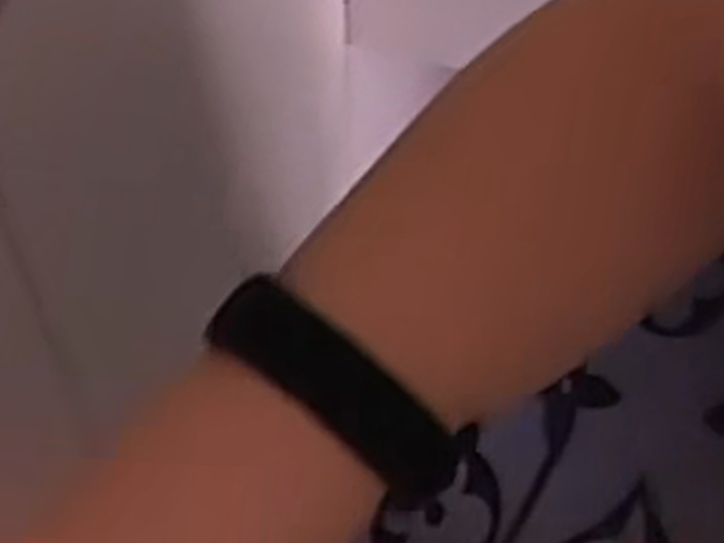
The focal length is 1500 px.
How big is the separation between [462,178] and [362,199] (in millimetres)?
28

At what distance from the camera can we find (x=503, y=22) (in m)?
0.99

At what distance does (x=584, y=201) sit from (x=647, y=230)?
0.02 meters

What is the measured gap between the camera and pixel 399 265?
42.2cm

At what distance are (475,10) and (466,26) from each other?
0.02 m

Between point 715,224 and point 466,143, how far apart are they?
2.78 inches

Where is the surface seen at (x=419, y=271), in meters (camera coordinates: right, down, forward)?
(0.016, 0.000, 0.421)

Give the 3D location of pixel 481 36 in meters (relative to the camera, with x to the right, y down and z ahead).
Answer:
(0.081, -0.159, 1.011)

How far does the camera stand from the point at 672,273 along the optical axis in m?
0.42

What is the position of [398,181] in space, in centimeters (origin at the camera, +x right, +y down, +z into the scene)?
(1.0, -2.5, 42.3)

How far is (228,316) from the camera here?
16.47 inches

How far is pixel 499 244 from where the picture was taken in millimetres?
421

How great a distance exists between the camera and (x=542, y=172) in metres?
0.42

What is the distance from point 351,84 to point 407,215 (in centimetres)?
78.7

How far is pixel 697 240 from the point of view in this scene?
1.362ft

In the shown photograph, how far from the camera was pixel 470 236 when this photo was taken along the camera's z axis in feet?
1.38

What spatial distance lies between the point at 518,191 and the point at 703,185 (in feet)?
0.16

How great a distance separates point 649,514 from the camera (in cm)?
159.6
